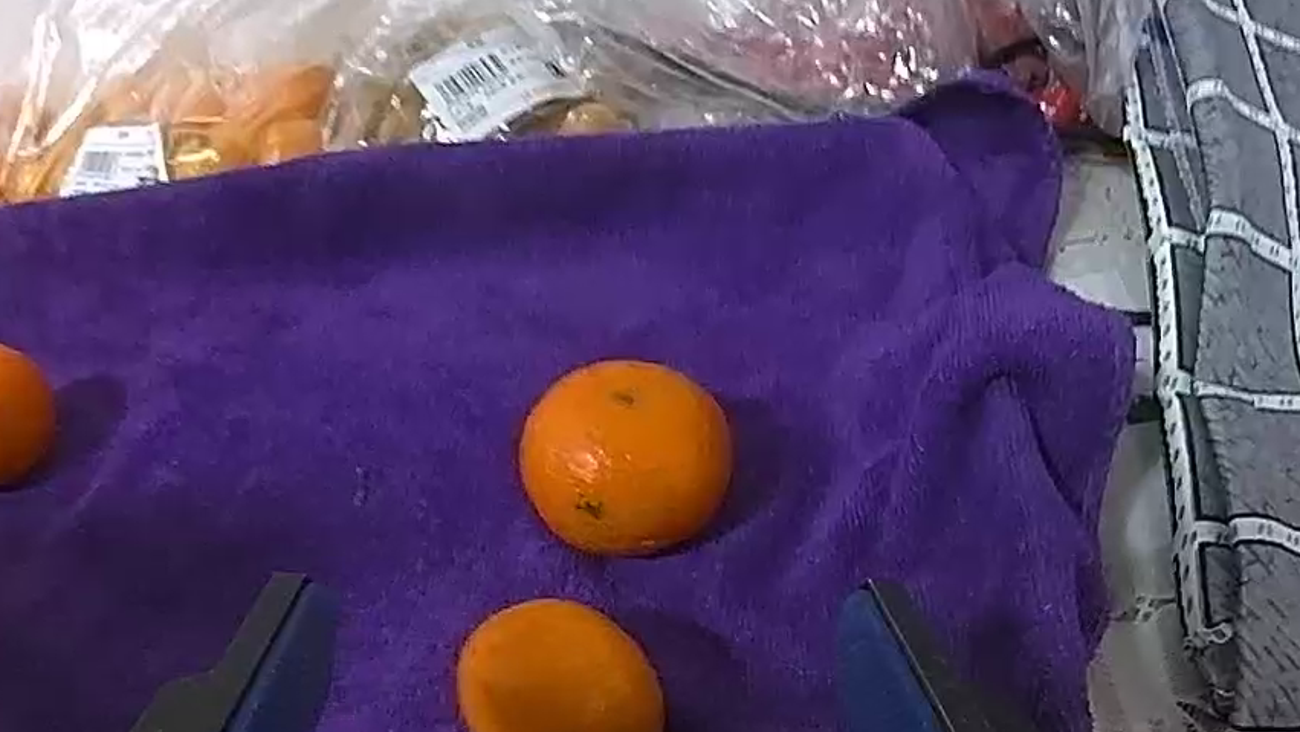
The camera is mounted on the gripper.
- Relative to the photo, should the larger orange at (628, 476) be pushed down or up so it arrives at the towel at (338, 303)?
= up
- Which way along the image's horizontal axis does the larger orange at (628, 476) need to go to meet the towel at (338, 303)? Reply with left or right.
= left
- i need to know: does the larger orange at (628, 476) go farther from the camera or closer to the camera when it's moved to the towel at (338, 303)?
= farther
- Looking at this image, is the larger orange at (628, 476) narrow enough for a gripper whose fingers open to 9 cm? Yes or no?
= yes
